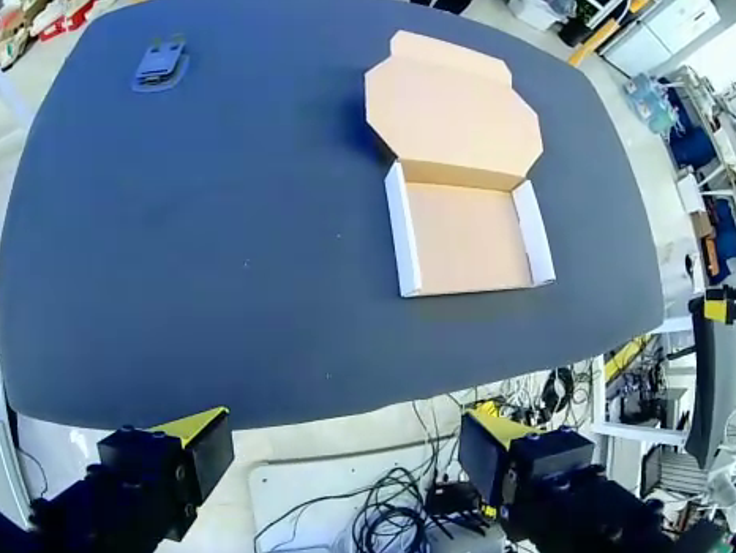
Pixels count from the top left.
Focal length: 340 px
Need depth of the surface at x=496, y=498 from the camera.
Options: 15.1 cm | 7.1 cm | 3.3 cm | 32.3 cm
7.1 cm
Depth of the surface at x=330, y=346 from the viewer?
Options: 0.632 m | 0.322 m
0.322 m
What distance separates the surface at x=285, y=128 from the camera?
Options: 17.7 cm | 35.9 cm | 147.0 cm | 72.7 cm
35.9 cm
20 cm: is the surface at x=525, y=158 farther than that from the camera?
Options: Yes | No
Yes
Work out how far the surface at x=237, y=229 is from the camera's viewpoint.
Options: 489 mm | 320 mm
320 mm
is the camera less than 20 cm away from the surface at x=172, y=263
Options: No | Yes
No
